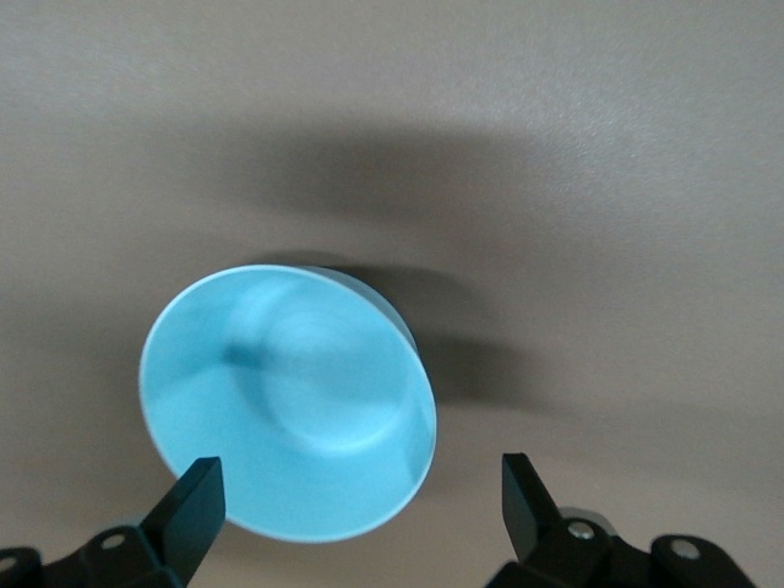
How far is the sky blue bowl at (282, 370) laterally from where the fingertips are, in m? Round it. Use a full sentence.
Seen from the wrist camera, the sky blue bowl at (282, 370) is offset from the fingertips by 0.04 meters left.
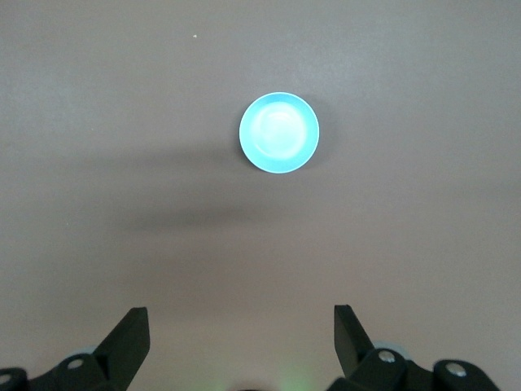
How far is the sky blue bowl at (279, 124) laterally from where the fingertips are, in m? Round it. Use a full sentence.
Seen from the wrist camera, the sky blue bowl at (279, 124) is offset from the fingertips by 0.04 meters right.
